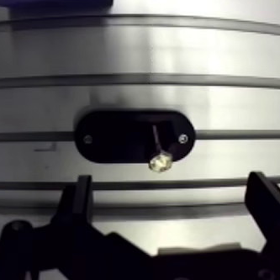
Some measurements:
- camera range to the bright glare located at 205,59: 26.6 centimetres
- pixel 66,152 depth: 28.4 centimetres
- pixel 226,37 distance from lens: 26.1 centimetres
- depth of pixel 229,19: 25.5 centimetres
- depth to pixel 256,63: 27.1 centimetres
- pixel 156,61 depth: 26.3 centimetres
